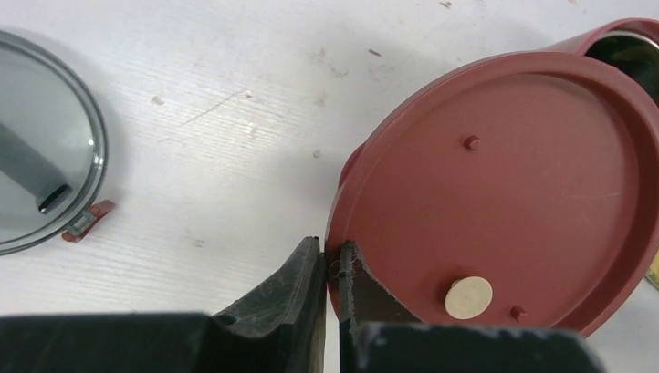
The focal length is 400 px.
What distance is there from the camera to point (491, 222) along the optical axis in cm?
15.5

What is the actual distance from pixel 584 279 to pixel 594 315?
17 millimetres

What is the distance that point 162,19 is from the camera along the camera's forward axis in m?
0.32

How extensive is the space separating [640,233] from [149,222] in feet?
1.07

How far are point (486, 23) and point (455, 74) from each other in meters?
0.33

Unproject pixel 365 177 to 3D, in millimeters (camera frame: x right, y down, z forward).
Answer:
(12, -3, 131)

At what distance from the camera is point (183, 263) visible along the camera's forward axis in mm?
334

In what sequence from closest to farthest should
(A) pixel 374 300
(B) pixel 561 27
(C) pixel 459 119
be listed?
(A) pixel 374 300
(C) pixel 459 119
(B) pixel 561 27

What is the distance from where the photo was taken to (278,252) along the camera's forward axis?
1.163ft

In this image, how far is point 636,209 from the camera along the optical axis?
0.16 meters

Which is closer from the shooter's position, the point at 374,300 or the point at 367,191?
the point at 374,300

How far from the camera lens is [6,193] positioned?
298 mm

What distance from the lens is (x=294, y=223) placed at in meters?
0.36

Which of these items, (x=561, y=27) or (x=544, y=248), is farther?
(x=561, y=27)

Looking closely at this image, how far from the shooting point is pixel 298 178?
14.05 inches

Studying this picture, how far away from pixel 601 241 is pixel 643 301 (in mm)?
440

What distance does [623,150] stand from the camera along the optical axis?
15.1 cm

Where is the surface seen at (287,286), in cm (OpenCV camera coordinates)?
(-1.0, 2.4, 9.4)

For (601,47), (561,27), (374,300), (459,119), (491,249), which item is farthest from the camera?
(561,27)

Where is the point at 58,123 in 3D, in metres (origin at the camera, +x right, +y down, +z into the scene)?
(-0.204, -0.047, 0.306)

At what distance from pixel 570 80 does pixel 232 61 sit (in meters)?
0.27

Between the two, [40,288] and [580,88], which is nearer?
[580,88]

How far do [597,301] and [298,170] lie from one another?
0.25 meters
